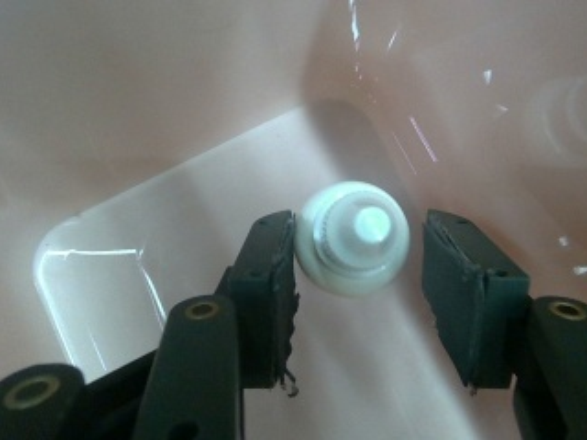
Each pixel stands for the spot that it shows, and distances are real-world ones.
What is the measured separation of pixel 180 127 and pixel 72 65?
0.147ft

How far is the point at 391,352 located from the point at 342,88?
0.10 meters

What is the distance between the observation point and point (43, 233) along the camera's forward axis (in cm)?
15.7

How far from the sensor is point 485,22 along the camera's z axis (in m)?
0.16

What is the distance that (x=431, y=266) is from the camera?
9.3 cm

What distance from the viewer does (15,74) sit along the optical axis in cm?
8.6

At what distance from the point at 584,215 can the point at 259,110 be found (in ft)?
0.43

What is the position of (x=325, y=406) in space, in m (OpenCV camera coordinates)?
(0.012, 0.068, 0.145)

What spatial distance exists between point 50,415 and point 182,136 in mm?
103

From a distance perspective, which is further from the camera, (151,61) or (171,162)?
(171,162)

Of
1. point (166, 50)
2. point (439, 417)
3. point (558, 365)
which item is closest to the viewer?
point (558, 365)

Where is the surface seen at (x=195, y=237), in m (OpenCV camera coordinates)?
(-0.037, 0.007, 0.155)

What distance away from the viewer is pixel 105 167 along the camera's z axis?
0.450 ft

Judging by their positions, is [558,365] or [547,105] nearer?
[558,365]

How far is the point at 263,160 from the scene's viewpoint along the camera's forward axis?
0.509ft

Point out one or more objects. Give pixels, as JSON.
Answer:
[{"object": "bottle", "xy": [353, 239]}]

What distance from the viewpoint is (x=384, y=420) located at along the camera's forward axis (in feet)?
0.47

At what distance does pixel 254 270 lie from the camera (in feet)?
0.24
